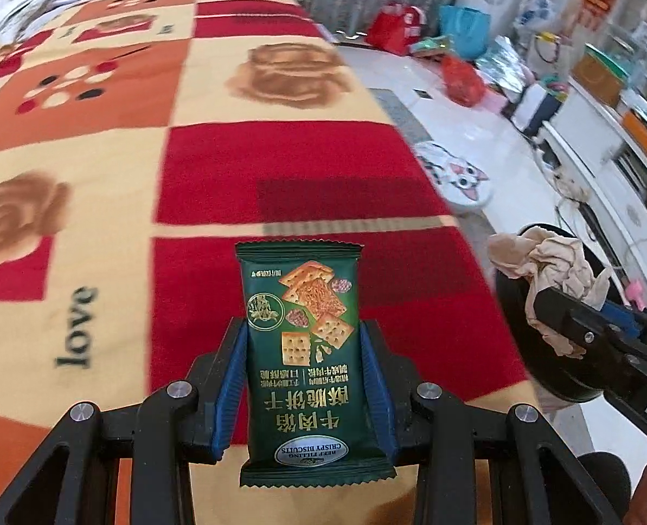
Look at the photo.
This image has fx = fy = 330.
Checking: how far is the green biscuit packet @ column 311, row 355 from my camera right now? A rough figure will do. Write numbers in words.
Eleven centimetres.
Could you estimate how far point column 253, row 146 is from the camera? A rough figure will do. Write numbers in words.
Twenty-seven centimetres.
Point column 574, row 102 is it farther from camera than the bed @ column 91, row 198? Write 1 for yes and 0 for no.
1
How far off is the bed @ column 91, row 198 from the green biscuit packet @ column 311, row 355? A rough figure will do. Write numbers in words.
Twenty-one centimetres.
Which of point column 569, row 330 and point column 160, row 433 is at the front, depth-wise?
Point column 160, row 433.
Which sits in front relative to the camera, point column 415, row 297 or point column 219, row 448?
Point column 219, row 448.
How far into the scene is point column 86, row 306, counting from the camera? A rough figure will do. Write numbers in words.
Seventeen centimetres.
